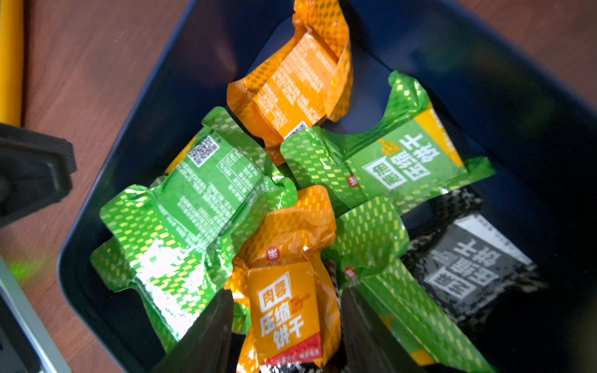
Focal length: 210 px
* **the storage box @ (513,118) depth (from camera):** 75 mm
* **the storage box lateral displacement from the gripper axis:** 79 mm right
